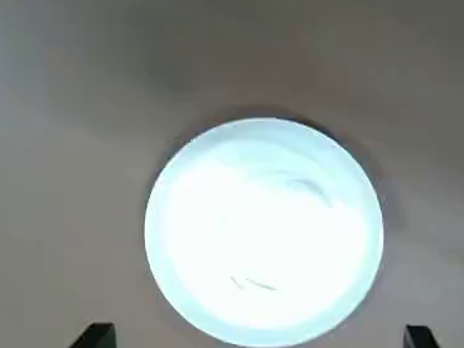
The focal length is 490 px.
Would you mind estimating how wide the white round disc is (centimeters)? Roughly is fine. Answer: 18cm.
